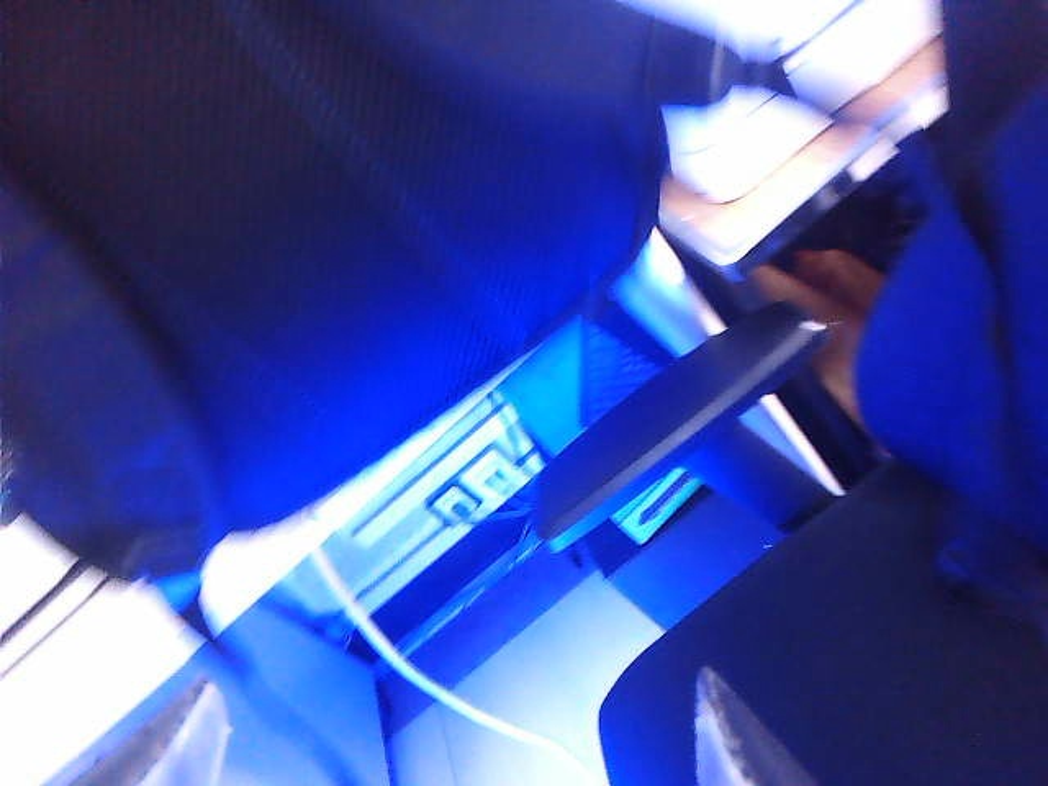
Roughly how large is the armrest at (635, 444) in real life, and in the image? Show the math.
True span ~ 25.4 cm
Edge pixels: (536, 523), (802, 313)
Apparent span = sqrt((802 - 536)**2 + (523 - 313)**2) = 339 px
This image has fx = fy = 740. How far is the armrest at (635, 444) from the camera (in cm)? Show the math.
Depth = focal length * true span / apparent span = 740 * 25.4 / 339 = 55.4 cm
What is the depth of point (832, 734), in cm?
50.9
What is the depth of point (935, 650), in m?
0.505
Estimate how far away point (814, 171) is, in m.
0.549
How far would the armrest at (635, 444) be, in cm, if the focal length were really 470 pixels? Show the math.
Depth = focal length * true span / apparent span = 470 * 25.4 / 339 = 35.2 cm
